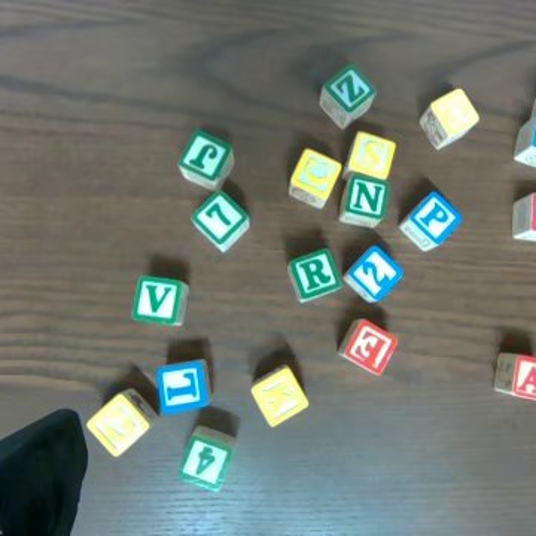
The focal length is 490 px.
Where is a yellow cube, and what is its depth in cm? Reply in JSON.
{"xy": [277, 393], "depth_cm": 33.0}
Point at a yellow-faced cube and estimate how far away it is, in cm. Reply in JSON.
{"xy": [374, 149], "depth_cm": 35.9}
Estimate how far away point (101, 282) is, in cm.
35.7
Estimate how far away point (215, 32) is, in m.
0.391
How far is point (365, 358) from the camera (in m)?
0.340
